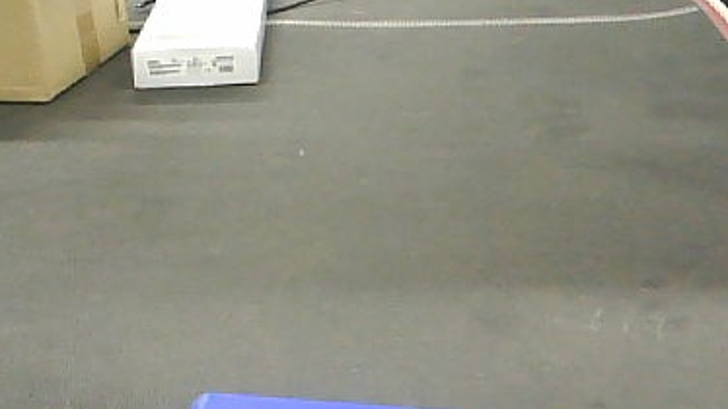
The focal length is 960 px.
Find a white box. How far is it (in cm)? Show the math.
Position in the image: (201, 39)
Opposite edges: (148, 18), (263, 18)
Size in pixels = 263 − 148 = 115 px
True size ≈ 14.3 cm
Depth = focal length × true size / size in pixels = 960 × 14.3 / 115 = 119.4 cm
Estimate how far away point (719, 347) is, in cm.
59.1
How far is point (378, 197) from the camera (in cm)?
81.0
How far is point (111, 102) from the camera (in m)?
1.059
